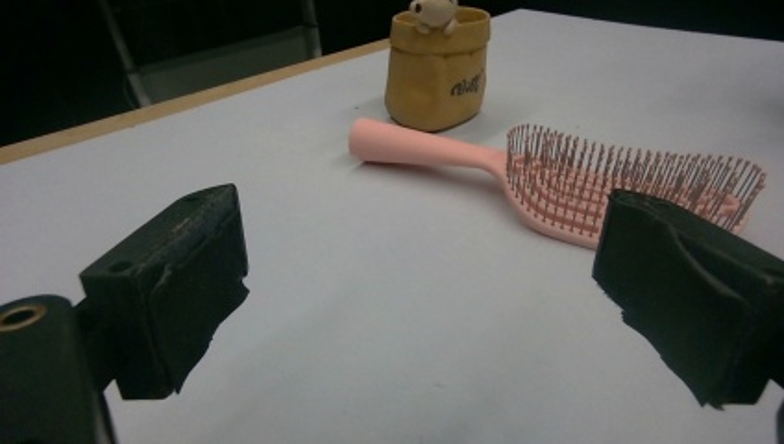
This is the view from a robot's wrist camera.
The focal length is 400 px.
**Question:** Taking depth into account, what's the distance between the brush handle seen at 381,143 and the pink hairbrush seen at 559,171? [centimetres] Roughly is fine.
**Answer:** 11 cm

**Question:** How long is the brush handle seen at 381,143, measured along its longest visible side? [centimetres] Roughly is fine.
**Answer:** 10 cm

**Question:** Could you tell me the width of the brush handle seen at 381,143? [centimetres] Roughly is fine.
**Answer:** 2 cm

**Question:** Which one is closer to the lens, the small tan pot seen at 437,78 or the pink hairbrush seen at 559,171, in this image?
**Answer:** The pink hairbrush

